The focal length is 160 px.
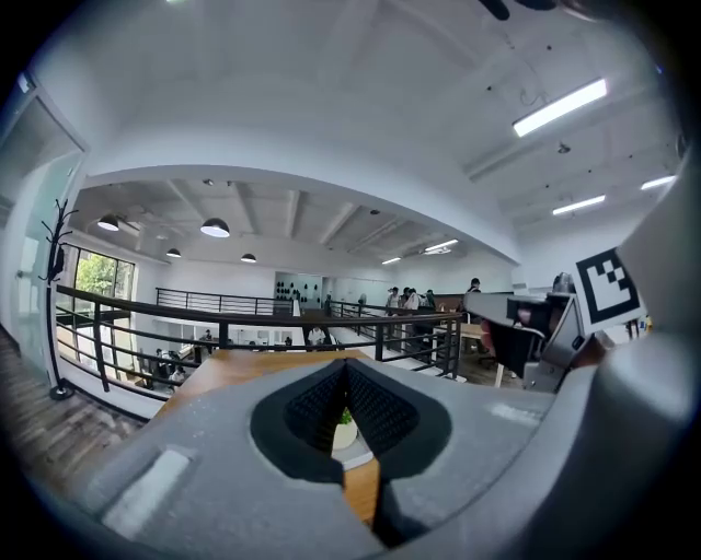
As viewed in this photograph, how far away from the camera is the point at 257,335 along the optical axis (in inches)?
241.50

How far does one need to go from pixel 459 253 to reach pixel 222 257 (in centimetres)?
910.2

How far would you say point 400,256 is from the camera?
276.18 inches

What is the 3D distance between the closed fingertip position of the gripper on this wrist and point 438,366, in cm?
289.6

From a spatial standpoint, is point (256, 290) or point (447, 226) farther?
point (256, 290)

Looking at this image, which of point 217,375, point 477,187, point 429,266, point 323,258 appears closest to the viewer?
point 217,375

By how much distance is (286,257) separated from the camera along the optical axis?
22.320 feet

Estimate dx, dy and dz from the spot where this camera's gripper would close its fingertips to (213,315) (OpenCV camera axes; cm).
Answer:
(-101.0, 22.7, 89.2)

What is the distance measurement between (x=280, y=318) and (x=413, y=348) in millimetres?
2956

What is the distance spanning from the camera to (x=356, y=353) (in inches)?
46.31

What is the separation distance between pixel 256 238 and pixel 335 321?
6.458 meters

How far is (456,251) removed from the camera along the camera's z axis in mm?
5456

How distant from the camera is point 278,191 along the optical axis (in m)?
3.880

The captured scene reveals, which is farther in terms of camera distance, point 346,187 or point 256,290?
point 256,290

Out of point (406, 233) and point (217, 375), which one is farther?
point (406, 233)

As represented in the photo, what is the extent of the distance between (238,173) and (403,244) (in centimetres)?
630.5

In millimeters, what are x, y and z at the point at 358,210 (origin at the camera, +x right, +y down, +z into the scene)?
(280, -1947, 4568)

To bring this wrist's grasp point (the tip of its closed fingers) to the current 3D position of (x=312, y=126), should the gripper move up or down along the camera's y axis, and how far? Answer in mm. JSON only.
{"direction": "up", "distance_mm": 1737}

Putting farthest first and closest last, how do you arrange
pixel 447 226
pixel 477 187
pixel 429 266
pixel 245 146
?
1. pixel 429 266
2. pixel 477 187
3. pixel 447 226
4. pixel 245 146

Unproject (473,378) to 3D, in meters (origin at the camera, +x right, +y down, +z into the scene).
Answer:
(1.947, 1.588, 1.979)

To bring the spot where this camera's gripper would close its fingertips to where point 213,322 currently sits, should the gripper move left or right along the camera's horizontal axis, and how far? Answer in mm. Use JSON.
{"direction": "left", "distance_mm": 1014}

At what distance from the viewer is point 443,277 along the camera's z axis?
5.965 meters

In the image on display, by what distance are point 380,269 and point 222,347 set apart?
7.908 m

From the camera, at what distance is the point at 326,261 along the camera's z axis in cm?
754.9

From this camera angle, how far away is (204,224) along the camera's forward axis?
7.291 ft

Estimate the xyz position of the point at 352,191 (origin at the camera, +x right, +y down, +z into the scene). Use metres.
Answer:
(0.031, -0.859, 1.540)

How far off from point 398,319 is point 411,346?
2072 mm
